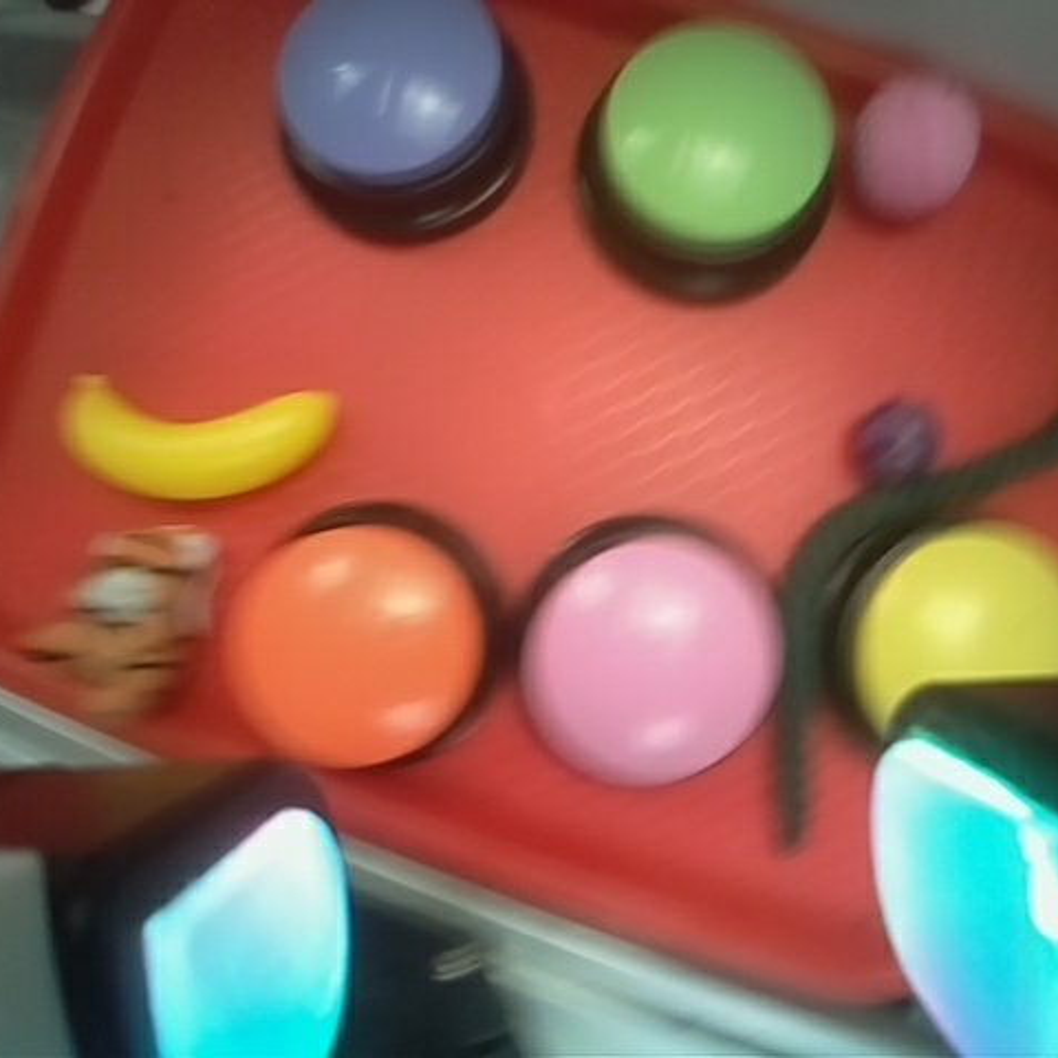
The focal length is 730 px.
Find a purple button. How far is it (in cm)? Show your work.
Position in the image: (386, 82)
Opposite edges: (278, 93), (499, 93)
Size in the image = 499 - 278 = 221 px
Actual size ~ 7.0 cm
Distance = focal length * actual size / size in the image = 730 * 7.0 / 221 = 23.1 cm
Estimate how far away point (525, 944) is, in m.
0.23
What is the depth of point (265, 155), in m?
0.25
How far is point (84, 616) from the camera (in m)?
0.22
